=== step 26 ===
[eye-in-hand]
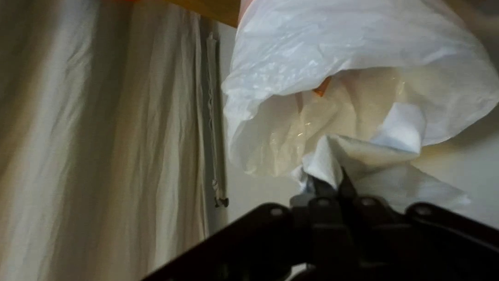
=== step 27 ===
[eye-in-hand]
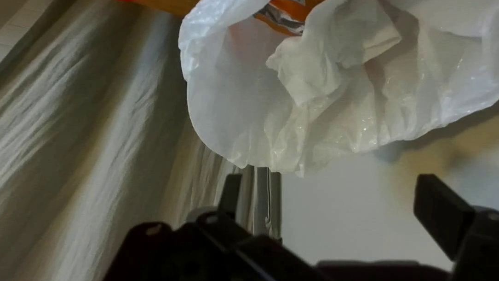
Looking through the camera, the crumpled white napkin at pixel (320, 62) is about 29.4 centimetres away.
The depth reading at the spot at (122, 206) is 74.7 centimetres.
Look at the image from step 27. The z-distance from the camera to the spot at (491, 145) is 30.6 centimetres.
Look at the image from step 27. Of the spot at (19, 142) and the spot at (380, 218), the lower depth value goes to the spot at (380, 218).
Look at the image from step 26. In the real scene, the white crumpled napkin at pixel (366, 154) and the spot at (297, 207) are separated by 5.1 centimetres, point to point.
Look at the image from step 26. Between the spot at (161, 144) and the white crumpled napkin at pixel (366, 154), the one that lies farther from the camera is the spot at (161, 144).
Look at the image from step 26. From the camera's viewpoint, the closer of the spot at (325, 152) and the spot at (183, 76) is the spot at (325, 152).
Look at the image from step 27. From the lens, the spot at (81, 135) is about 86.4 centimetres away.
